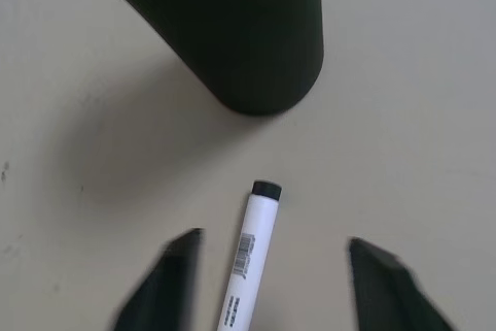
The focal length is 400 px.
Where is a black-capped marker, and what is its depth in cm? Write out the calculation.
Pixel: (240, 307)
Edge pixels: (225, 294), (255, 301)
Size in pixels = √((255 - 225)² + (301 - 294)²) = 31 px
Actual size ≈ 1.4 cm
Depth = focal length · actual size / size in pixels = 400 · 1.4 / 31 = 18.1 cm
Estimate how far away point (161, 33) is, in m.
0.141
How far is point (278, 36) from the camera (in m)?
0.145
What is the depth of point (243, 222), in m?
0.194
